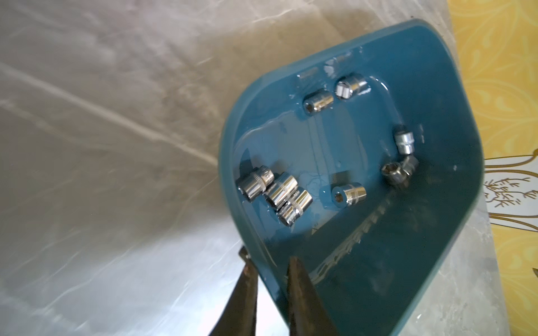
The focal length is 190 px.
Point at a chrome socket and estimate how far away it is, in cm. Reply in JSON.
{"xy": [348, 195], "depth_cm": 16.8}
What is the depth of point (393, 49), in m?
0.18
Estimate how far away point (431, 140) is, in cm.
20.8
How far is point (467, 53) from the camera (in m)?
0.36
